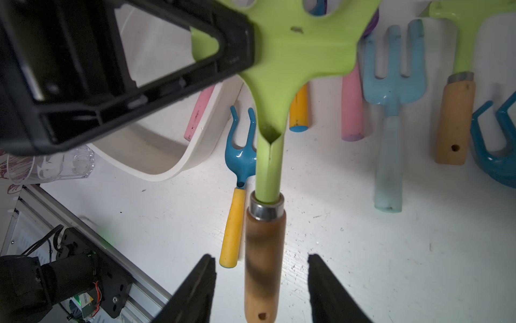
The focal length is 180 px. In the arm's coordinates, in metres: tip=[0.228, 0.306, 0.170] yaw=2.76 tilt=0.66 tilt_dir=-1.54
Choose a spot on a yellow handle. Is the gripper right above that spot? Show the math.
Yellow handle: pixel (228, 259)
Going straight down, the gripper lands at: (258, 263)
Gap right in the picture ≈ -0.086 m
Gap up in the picture ≈ -0.053 m, after correcting for the viewing angle (in raw pixels, the point is above the landing spot)
Picture right, in the arm's axes = (cos(yaw), sin(yaw)) = (cos(2.76), sin(2.76)) = (-0.928, 0.372)
Picture up, in the arm's axes = (-sin(yaw), cos(yaw)) = (-0.372, -0.928)
Move = gap right × picture right + gap up × picture up = -0.086 × (-0.928, 0.372) + (-0.053) × (-0.372, -0.928) = (0.100, 0.017) m
New position = tip + move = (0.228, 0.306) + (0.100, 0.017) = (0.328, 0.323) m
Distance to move = √(0.100² + 0.017²) = 0.101 m
Lined up (within 0.02 m)? 0.101 ≥ 0.02, so no
